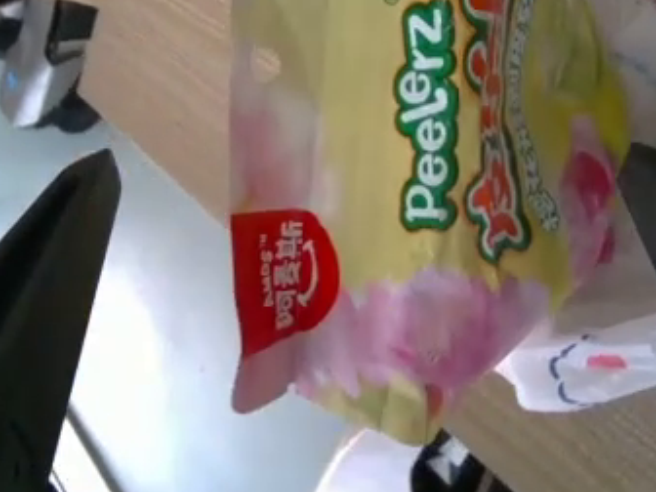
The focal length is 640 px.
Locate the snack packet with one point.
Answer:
(477, 164)

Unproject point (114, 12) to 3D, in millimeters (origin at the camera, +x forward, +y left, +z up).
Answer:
(465, 161, 176)

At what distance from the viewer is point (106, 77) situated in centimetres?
47.9

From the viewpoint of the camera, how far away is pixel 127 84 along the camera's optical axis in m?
0.458

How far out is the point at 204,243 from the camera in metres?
1.487

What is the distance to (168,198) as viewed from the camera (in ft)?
5.110

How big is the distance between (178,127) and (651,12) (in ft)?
0.932

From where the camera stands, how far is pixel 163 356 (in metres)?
1.598

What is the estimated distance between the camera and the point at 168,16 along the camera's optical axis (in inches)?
16.35

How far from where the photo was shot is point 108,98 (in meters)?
0.479

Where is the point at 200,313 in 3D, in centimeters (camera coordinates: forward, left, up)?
(150.8, 30.1, -15.5)

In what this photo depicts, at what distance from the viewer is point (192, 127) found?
0.404m
